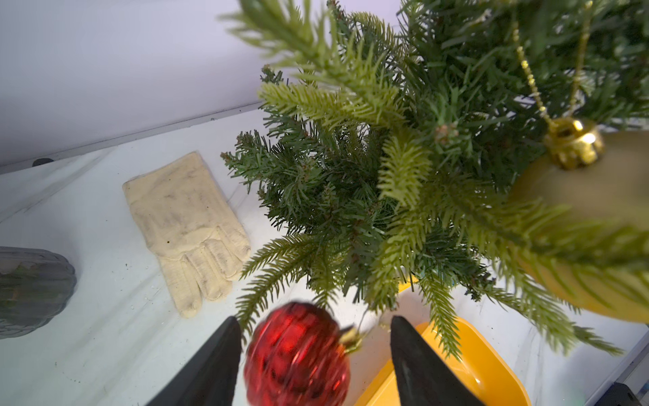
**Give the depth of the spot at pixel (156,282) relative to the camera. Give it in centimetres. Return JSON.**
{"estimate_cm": 35.0}

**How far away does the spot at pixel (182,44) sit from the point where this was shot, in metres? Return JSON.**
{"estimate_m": 0.378}

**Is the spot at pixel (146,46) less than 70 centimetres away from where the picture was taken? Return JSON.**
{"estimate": true}

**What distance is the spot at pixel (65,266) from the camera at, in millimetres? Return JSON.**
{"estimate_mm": 321}

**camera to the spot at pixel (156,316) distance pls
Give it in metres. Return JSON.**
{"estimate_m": 0.333}

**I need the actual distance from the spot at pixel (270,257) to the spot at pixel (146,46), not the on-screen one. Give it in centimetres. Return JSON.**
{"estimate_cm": 39.3}

